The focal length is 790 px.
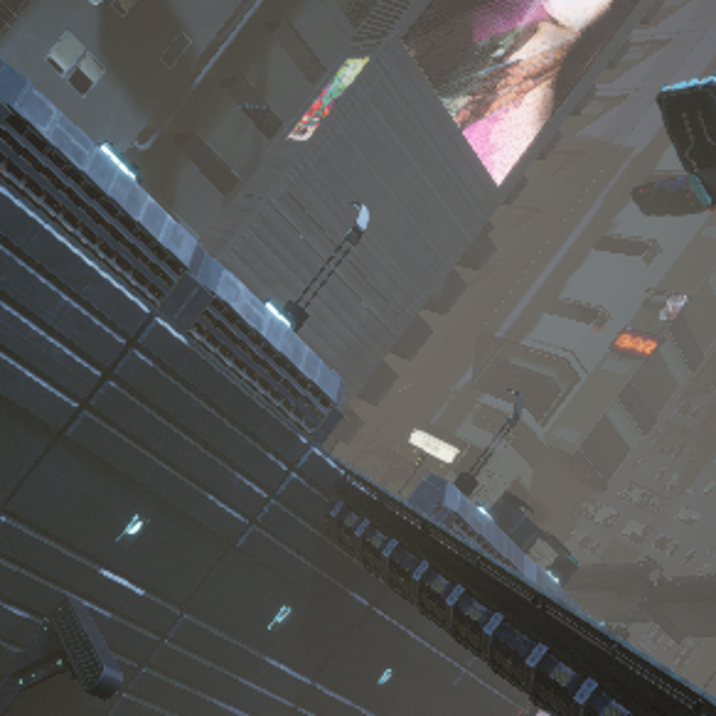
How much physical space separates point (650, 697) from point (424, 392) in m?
54.1

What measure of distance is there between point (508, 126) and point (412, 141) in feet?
30.2

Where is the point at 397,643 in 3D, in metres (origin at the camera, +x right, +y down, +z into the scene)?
(1.35, 9.95, 26.15)

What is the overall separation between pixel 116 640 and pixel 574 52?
1406 inches

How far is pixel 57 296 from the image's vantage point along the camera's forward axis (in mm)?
17593

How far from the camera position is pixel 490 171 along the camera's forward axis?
41859 mm

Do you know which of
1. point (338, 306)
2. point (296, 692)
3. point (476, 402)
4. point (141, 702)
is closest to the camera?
point (141, 702)

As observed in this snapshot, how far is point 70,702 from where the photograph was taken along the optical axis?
19.9m

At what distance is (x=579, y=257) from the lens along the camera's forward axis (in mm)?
62247

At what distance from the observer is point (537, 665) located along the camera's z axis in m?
15.9

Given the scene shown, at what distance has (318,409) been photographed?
22971 millimetres

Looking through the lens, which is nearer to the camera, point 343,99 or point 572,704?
point 572,704

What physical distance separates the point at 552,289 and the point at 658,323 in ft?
26.9

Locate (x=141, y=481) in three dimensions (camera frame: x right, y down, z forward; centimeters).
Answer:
(-556, 322, 1961)

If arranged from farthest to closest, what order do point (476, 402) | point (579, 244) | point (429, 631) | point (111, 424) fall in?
point (579, 244)
point (476, 402)
point (429, 631)
point (111, 424)

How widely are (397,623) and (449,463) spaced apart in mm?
30552

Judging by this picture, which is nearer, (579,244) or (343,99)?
(343,99)

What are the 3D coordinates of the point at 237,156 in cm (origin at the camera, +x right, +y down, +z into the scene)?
(-511, -809, 3424)

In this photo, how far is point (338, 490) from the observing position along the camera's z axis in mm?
22950

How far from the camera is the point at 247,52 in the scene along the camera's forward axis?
33597 mm

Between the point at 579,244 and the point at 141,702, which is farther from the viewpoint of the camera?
the point at 579,244

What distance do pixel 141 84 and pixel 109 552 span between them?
18.1m

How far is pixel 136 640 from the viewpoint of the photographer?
20513 mm
